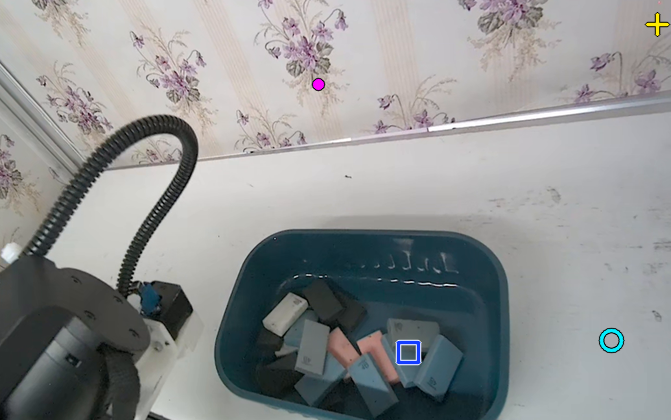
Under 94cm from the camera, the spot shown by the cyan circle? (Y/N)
Y

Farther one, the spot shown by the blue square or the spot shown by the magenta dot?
the spot shown by the magenta dot

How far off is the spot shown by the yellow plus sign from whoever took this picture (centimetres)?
50.2cm

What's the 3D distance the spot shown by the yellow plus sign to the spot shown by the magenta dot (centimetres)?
35.5cm

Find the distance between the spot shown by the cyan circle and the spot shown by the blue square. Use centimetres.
15.2cm

